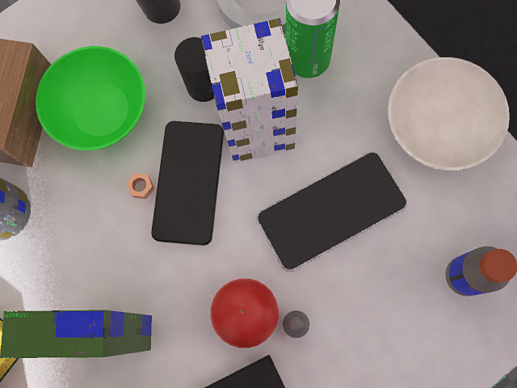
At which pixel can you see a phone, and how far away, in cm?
[331,211], 66.3 cm

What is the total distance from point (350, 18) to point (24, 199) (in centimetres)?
43.6

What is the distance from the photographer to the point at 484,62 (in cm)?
109.1

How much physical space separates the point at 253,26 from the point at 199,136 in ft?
0.64

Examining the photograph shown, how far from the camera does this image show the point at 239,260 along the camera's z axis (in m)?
0.66

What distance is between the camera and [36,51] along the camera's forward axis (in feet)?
2.18

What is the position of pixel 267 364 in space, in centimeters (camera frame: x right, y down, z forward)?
(1.0, 17.8, 62.3)

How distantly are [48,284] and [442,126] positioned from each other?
48.0cm

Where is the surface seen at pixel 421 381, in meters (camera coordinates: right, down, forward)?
(0.171, 0.196, 0.627)

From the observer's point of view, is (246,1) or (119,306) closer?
(119,306)

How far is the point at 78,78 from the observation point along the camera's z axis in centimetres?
70.7

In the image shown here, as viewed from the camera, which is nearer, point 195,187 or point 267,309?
point 267,309

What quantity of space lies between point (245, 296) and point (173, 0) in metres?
0.35

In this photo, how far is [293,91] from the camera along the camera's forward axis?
519 mm

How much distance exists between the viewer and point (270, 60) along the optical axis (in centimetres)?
51.7

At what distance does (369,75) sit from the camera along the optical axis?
0.71 metres

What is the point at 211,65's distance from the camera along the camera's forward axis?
518 mm

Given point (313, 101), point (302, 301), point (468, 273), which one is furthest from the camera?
point (313, 101)

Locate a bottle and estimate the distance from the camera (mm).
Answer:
(481, 271), 555 mm
